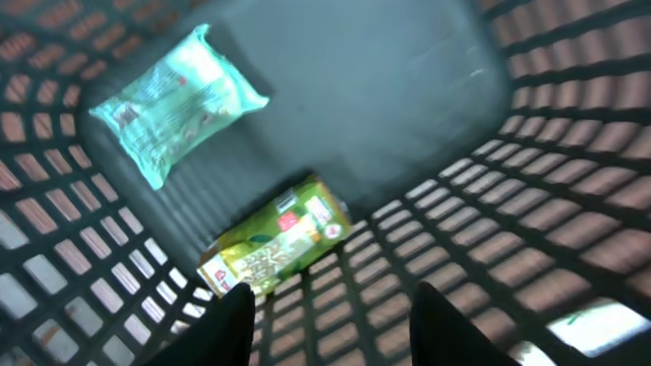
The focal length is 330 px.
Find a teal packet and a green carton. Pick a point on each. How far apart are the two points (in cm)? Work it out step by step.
Teal packet: at (179, 102), depth ≈ 26.7 cm
Green carton: at (275, 244), depth ≈ 27.9 cm
Offset in the image plane ≈ 14.0 cm
Depth offset = 27.9 − 26.7 = 1.2 cm
Straight-line distance = √(offset in the image plane² + depth offset²) = √(14.0² + 1.2²) = 14.1 cm
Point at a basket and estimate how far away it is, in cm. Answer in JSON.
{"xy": [570, 153], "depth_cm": 22.0}
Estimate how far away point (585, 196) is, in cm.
18.6
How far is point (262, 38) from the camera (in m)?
0.284
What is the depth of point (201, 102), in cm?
26.7
